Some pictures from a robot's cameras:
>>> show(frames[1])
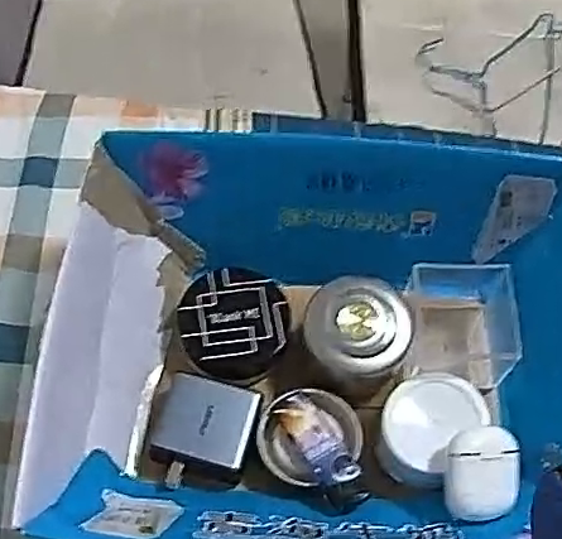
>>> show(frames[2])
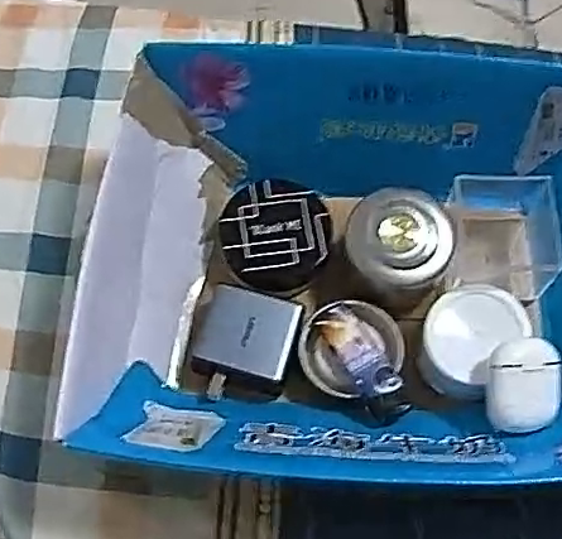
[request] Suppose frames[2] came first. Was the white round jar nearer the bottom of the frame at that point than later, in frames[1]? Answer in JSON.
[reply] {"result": "no"}
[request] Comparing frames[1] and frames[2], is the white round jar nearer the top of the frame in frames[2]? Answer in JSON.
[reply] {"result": "yes"}
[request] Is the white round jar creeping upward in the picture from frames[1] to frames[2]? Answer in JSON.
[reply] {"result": "yes"}
